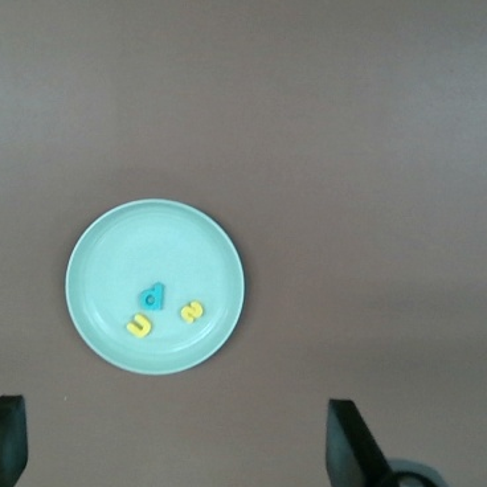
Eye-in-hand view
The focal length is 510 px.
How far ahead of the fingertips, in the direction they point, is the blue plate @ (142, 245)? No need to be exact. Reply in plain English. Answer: The gripper's remaining advance to be level with the blue plate @ (142, 245) is 17in.
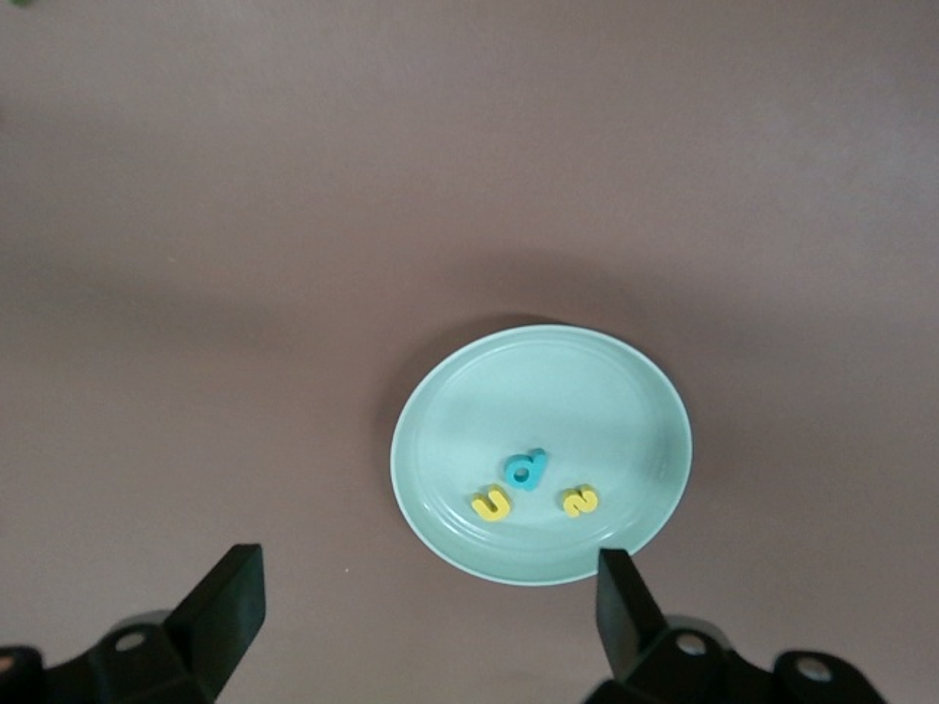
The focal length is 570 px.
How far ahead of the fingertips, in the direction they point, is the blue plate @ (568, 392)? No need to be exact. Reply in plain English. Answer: The gripper's remaining advance to be level with the blue plate @ (568, 392) is 8in.
